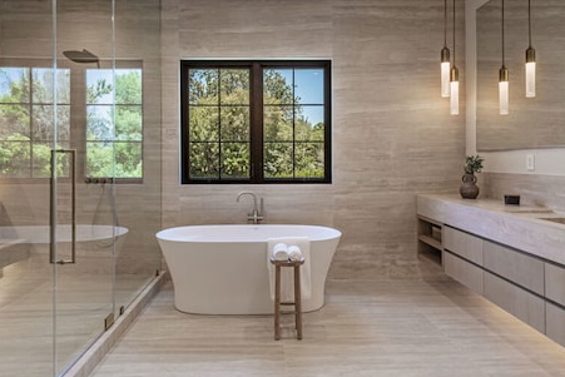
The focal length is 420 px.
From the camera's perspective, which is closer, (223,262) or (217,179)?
(223,262)

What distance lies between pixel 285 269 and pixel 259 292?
12.7 inches

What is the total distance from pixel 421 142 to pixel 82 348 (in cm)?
328

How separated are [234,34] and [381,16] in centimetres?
140

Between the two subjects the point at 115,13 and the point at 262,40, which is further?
the point at 262,40

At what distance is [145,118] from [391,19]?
8.05ft

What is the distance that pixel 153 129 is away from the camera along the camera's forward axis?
3597 mm

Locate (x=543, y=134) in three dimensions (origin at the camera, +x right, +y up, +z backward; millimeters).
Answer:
(1861, 390, -3064)

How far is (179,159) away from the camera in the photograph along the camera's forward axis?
155 inches

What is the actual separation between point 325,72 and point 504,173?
5.96ft

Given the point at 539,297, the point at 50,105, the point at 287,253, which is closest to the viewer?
the point at 50,105

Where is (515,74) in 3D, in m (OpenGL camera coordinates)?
(1.81, 0.89, -3.29)

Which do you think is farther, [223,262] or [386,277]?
[386,277]

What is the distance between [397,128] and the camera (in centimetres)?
403

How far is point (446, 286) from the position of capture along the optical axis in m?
3.99

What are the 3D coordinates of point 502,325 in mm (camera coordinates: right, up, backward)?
(1571, -972, -3111)

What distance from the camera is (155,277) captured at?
379 centimetres

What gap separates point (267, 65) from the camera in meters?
4.02

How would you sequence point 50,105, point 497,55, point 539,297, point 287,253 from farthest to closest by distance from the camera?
point 497,55
point 287,253
point 539,297
point 50,105

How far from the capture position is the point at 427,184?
4.07 meters

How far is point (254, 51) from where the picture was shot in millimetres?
3914

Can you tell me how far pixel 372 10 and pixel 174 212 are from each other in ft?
8.79

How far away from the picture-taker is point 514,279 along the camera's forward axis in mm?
2591
